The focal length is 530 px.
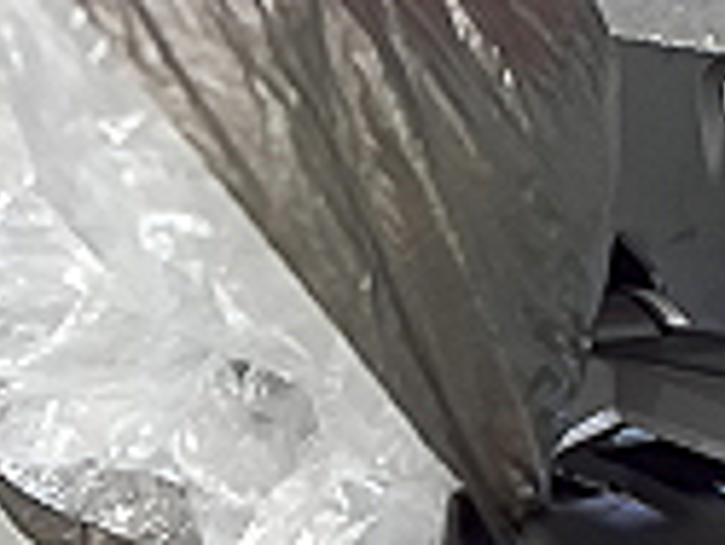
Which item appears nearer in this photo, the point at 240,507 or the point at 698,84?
the point at 240,507

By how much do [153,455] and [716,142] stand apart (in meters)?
0.585

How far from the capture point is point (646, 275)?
462 mm

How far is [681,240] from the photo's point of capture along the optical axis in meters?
0.501

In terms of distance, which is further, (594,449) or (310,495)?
(594,449)

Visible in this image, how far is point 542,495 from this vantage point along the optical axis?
120mm

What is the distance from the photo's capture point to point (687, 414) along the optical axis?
234 mm

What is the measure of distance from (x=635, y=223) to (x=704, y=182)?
100mm

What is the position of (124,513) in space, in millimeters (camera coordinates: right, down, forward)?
(-86, 88, 197)

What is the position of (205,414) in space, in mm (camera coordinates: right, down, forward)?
(-50, 45, 171)

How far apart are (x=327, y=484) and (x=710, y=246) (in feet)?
1.714

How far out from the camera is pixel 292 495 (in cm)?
14.7

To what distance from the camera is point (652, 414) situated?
24.9cm

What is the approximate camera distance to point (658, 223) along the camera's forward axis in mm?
496

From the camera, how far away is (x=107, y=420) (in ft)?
0.561

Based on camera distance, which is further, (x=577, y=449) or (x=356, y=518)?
(x=577, y=449)

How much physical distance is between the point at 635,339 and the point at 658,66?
1.058ft
